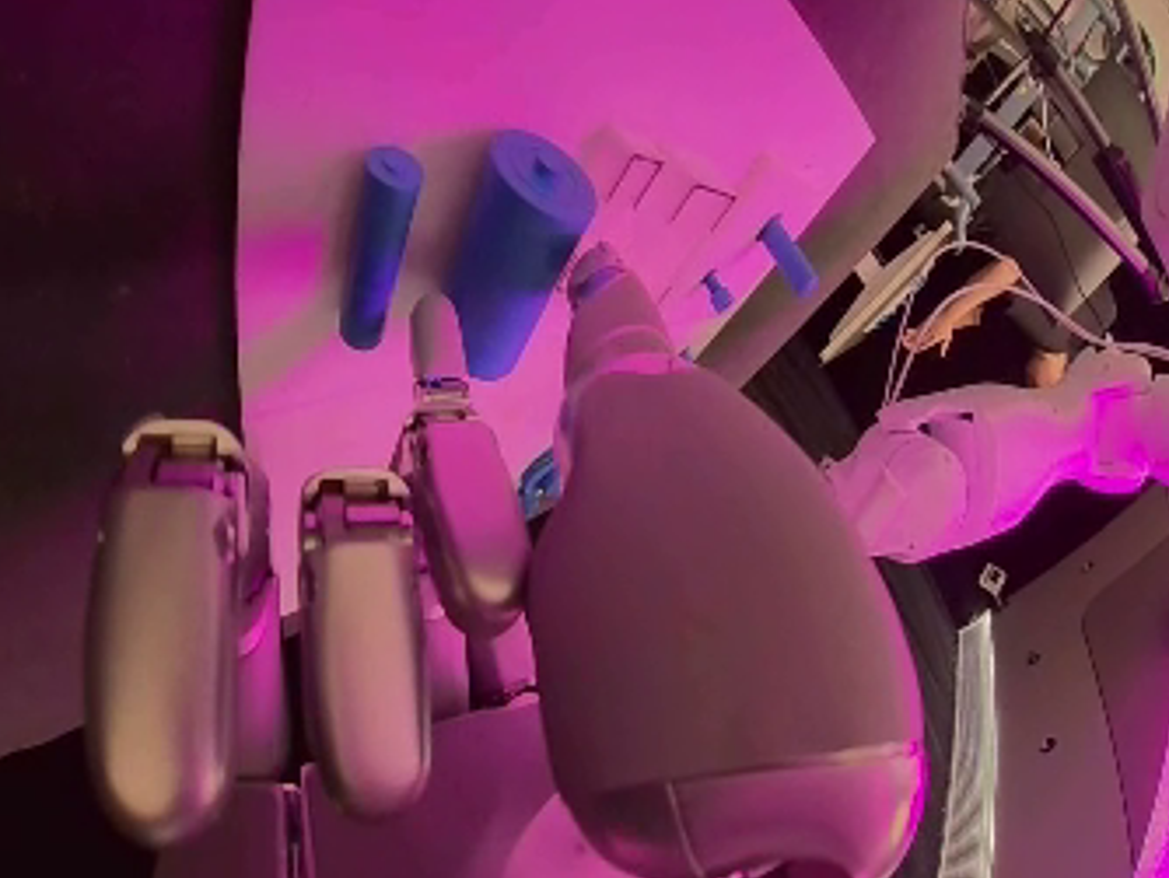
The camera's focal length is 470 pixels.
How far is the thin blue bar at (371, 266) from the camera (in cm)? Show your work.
Real span ~ 4.9 cm
Edges: (354, 348), (398, 147)
Span in the image = sqrt((398 - 354)**2 + (348 - 147)**2) = 206 px
Distance = focal length * real span / span in the image = 470 * 4.9 / 206 = 11.2 cm
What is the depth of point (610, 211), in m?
0.159
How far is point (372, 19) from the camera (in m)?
0.084
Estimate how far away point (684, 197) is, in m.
0.167
